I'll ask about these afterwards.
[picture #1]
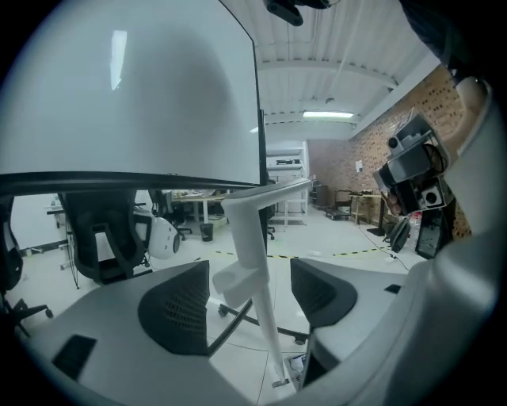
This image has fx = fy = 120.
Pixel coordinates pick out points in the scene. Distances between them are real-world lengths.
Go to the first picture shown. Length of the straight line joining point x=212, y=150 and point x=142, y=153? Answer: About 13.0 centimeters.
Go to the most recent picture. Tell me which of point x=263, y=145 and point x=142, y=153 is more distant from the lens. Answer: Point x=263, y=145.
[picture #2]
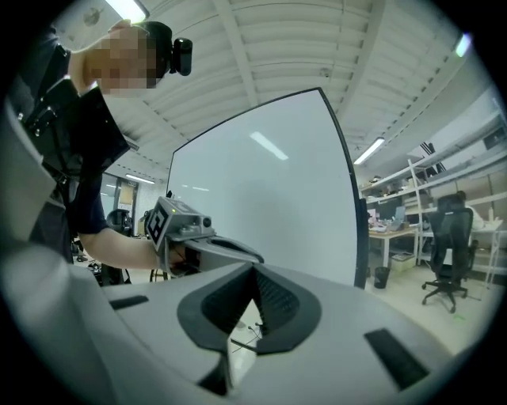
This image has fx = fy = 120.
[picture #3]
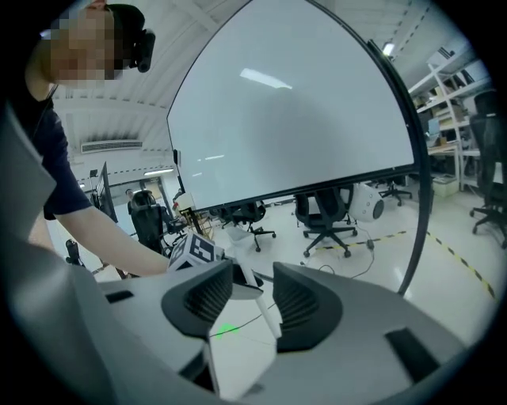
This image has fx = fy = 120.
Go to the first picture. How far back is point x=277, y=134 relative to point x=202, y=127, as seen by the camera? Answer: About 317.0 centimeters.
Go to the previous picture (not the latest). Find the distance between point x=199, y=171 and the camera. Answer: About 70.3 centimeters.
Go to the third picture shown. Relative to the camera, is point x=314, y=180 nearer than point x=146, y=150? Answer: Yes.
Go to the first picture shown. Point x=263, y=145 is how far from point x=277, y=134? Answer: About 353.4 centimeters.
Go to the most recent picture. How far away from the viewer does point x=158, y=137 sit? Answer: About 254.7 centimeters.
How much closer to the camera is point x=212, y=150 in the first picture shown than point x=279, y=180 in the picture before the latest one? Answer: 23.6 centimeters.
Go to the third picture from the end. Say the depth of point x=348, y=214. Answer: About 279.1 centimeters.
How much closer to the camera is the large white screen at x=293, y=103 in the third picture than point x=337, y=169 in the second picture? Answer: 10.1 centimeters.
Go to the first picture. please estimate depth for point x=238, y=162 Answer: About 30.7 centimeters.
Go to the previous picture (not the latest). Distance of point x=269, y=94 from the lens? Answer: About 145.1 centimeters.
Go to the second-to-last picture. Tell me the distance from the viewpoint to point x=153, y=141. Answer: About 225.5 centimeters.
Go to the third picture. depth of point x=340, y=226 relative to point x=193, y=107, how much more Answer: About 69.7 centimeters.
